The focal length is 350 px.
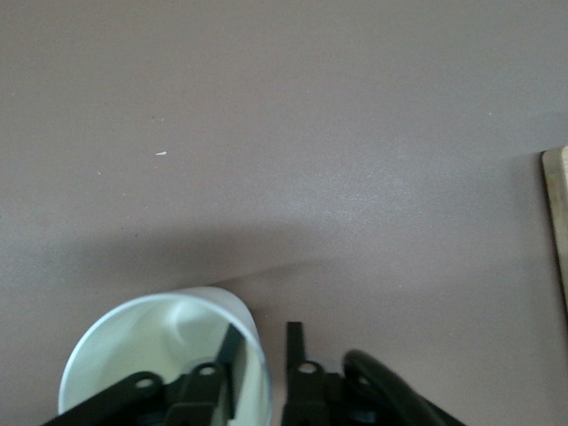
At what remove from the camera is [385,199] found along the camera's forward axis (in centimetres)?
20.9

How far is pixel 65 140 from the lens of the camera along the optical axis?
0.21 meters

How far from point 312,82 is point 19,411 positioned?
0.26m

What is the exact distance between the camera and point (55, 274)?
20.7 cm

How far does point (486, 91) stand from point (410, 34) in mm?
58

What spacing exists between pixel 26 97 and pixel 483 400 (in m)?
0.33

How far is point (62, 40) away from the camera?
0.699 ft

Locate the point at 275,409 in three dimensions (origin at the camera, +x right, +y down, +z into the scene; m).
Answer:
(-0.005, 0.115, 0.204)

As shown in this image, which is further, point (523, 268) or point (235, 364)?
point (523, 268)

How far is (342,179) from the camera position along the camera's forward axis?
209 mm

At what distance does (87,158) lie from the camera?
0.21m

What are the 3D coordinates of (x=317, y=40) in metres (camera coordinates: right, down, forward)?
(0.021, -0.106, 0.213)

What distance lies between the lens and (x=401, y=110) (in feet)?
0.69

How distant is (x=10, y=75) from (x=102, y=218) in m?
0.10

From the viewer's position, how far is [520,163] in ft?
0.69

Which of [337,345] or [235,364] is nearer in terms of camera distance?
[235,364]

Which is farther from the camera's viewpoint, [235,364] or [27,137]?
[27,137]

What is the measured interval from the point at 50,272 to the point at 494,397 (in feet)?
0.89

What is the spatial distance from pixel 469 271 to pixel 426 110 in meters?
0.10

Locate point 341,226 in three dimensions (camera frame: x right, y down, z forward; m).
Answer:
(0.034, 0.008, 0.208)

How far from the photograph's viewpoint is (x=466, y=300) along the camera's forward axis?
206mm
